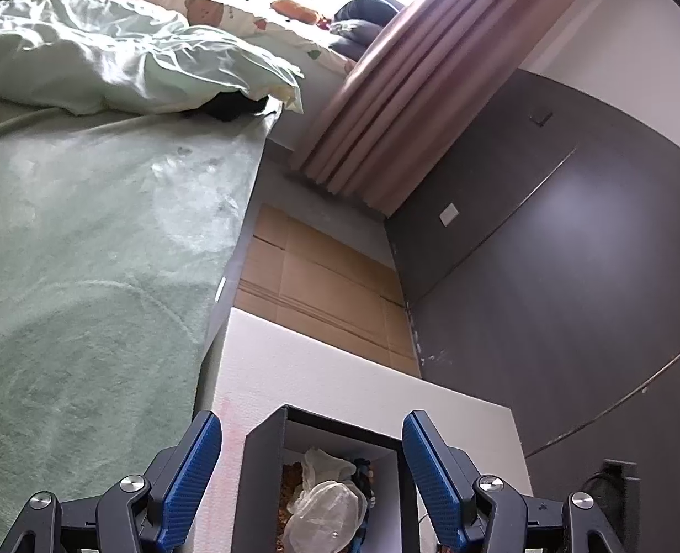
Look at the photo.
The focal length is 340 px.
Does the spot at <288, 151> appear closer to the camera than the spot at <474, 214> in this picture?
no
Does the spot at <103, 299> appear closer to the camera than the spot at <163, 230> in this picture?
yes
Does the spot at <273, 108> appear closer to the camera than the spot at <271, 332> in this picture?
no
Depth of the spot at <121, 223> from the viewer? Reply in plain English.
The scene depth at the spot at <121, 223> is 257 millimetres.
